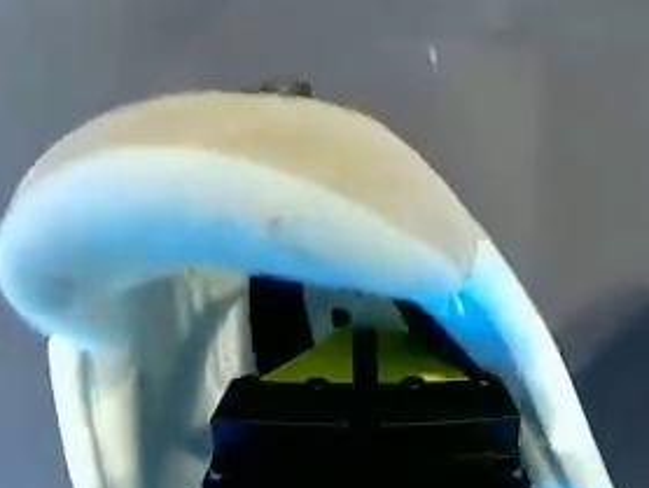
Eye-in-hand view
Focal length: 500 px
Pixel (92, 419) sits 7.3 centimeters from the camera.
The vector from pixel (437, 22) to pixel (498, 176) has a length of 6.0 centimeters.
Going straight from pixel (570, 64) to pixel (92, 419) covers 17.6 centimeters.
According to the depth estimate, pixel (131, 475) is 7.7 centimeters from the camera.
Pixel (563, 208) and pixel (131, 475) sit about 14.4 centimeters from each other.
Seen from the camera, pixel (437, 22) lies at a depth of 15.9 centimeters.
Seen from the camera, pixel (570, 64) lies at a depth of 15.3 centimeters.
